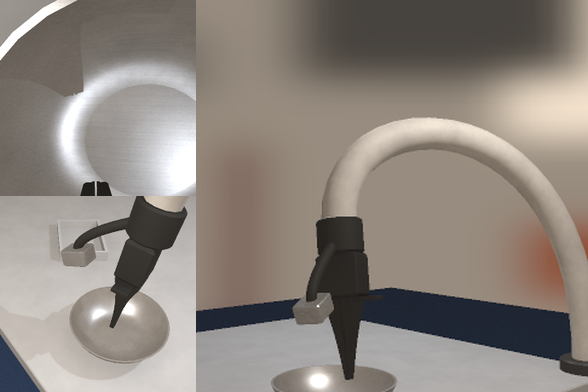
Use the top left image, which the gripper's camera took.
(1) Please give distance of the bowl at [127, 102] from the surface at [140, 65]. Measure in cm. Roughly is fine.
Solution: ~2 centimeters
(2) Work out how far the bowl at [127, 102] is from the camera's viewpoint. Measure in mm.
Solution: ~141 millimeters
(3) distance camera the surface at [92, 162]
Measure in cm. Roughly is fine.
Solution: ~16 centimeters
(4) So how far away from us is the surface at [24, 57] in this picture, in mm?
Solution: ~108 millimeters
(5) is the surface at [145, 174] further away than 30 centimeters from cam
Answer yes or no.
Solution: No
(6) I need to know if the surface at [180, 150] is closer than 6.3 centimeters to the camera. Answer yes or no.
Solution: No
